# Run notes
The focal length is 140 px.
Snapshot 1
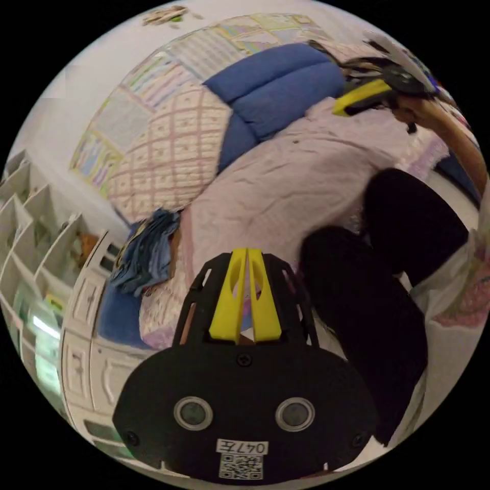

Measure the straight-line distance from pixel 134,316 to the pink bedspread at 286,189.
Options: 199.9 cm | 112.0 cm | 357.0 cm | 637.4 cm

112.0 cm

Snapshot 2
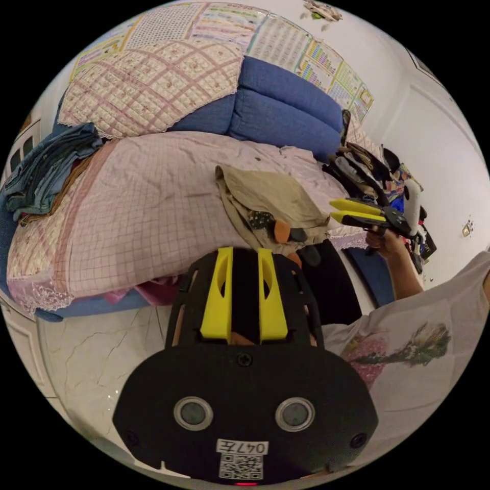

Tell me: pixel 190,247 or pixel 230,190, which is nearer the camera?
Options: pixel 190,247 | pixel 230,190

pixel 190,247

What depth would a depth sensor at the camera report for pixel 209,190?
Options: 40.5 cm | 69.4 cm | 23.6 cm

40.5 cm

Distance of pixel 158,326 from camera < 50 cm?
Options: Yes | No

No

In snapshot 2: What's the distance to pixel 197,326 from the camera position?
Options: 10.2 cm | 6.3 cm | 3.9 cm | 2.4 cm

6.3 cm

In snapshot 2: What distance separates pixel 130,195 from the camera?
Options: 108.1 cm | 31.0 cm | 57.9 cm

31.0 cm

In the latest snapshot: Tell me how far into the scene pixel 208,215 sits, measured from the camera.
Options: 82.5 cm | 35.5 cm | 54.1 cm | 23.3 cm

35.5 cm

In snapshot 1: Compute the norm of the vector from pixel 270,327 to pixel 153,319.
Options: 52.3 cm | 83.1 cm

83.1 cm

